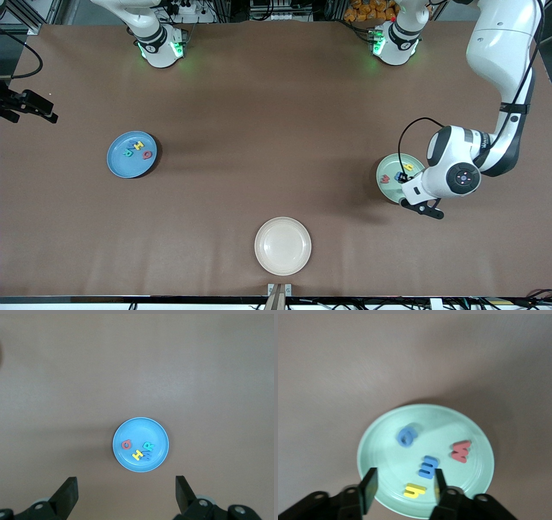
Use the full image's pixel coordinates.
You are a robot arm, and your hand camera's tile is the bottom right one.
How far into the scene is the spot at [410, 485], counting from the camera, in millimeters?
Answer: About 282mm.
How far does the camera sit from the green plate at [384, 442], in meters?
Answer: About 0.259m.
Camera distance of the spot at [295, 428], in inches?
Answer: About 10.6in.
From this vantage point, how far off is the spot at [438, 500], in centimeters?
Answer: About 11.6cm.
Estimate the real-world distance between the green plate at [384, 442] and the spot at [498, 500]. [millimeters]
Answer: About 222mm.
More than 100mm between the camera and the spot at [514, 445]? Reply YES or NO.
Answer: YES.
